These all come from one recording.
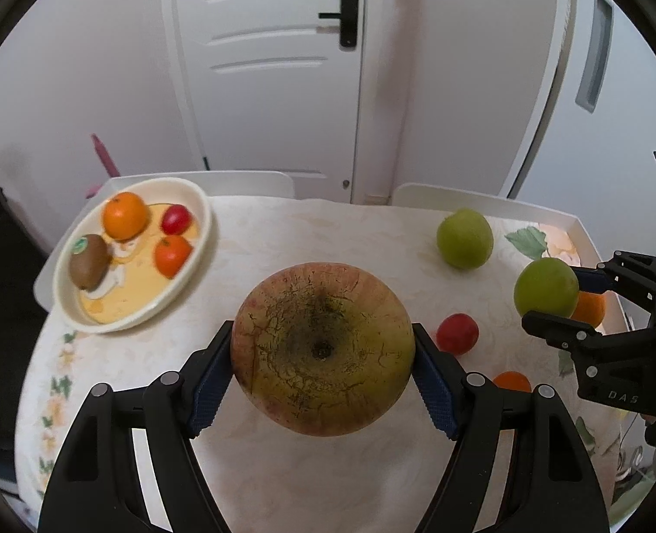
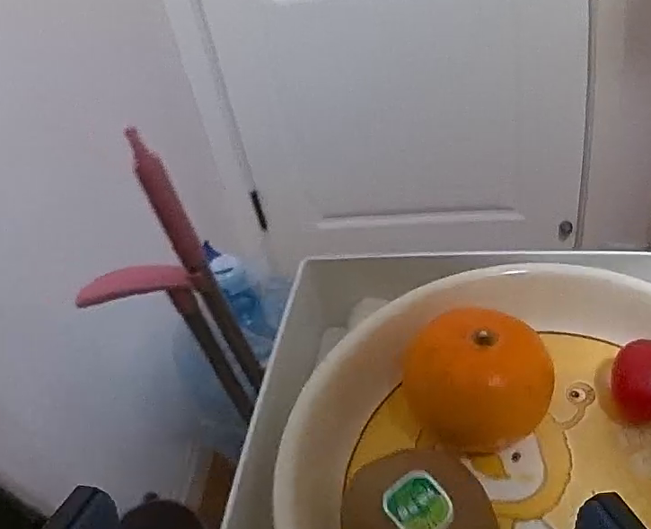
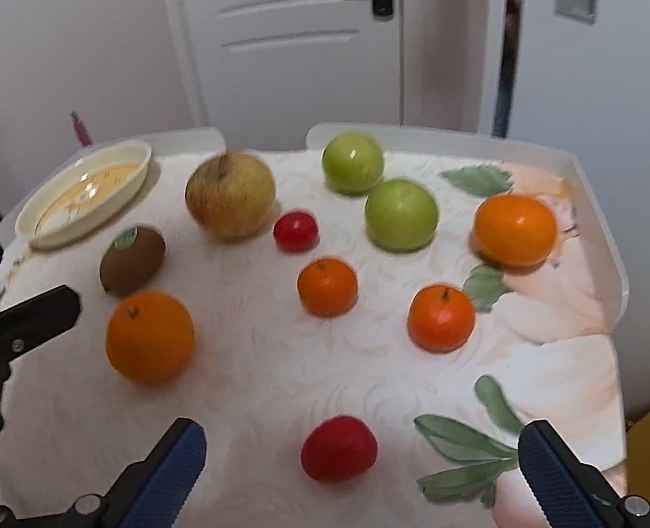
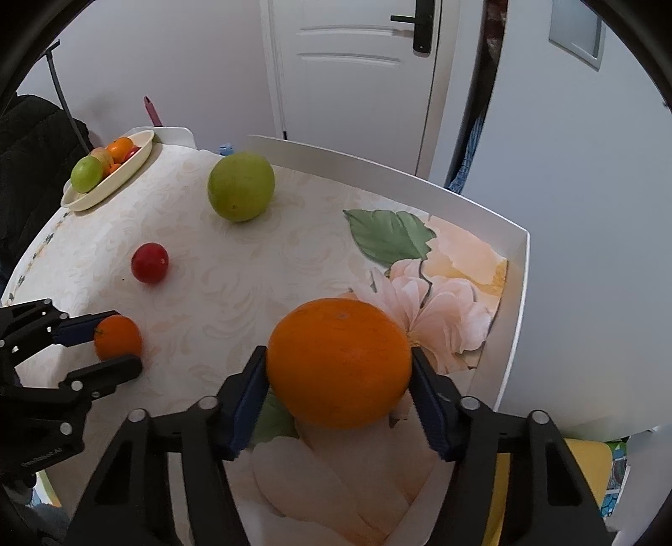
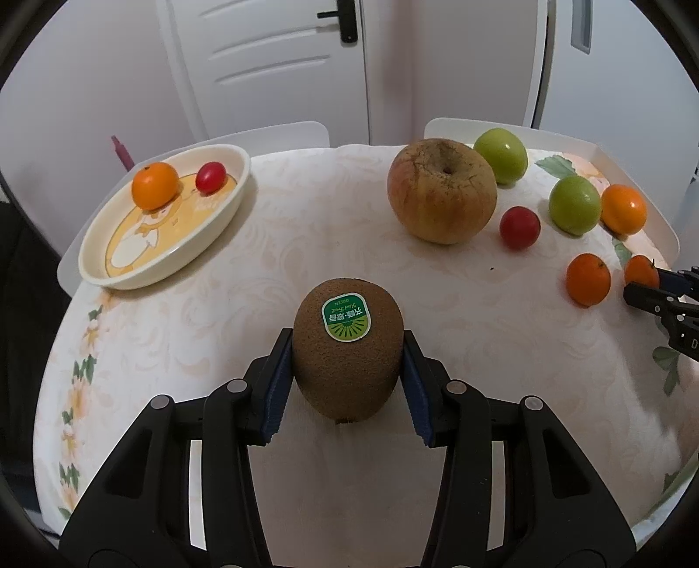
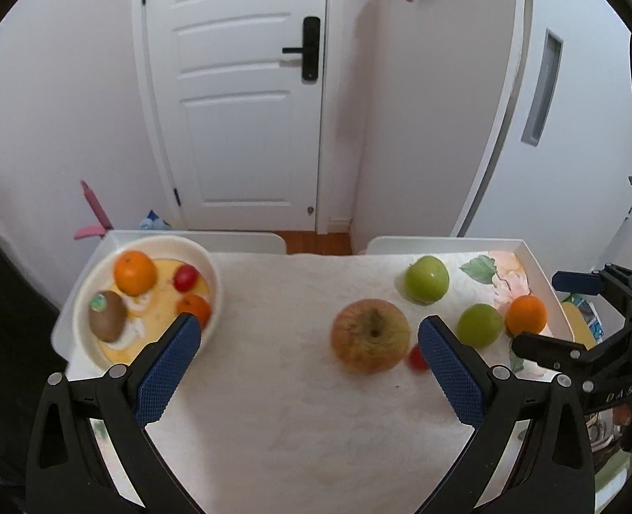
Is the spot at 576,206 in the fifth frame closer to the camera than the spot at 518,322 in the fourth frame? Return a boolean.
False
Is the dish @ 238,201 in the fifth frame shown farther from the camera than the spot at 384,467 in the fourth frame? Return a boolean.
True
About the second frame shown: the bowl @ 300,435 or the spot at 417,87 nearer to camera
bowl @ 300,435
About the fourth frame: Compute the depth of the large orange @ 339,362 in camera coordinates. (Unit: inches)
3.4
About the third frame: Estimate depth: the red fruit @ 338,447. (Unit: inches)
5.7
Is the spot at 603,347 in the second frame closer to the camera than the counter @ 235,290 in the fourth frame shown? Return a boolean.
False
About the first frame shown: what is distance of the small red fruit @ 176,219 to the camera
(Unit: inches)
9.0
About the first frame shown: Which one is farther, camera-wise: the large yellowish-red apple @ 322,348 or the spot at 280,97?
spot at 280,97
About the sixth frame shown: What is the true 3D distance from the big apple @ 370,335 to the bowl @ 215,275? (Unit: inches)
6.8
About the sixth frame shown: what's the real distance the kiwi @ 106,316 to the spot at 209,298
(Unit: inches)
4.9
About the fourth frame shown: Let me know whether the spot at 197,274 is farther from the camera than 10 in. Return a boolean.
False
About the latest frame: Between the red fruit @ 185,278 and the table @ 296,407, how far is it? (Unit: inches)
7.1
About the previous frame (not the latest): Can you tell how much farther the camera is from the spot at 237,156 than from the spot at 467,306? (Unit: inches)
3.4
